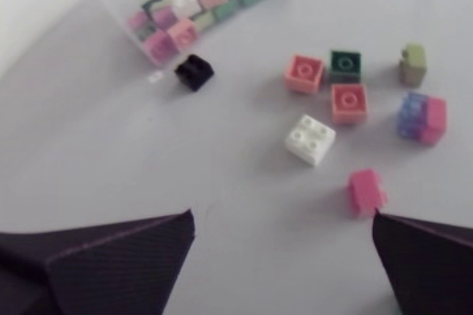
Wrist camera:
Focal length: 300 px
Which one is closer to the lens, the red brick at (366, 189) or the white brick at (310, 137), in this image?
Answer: red brick
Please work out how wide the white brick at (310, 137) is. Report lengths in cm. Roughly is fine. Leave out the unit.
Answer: 4
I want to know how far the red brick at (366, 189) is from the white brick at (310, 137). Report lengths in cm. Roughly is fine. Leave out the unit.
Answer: 7
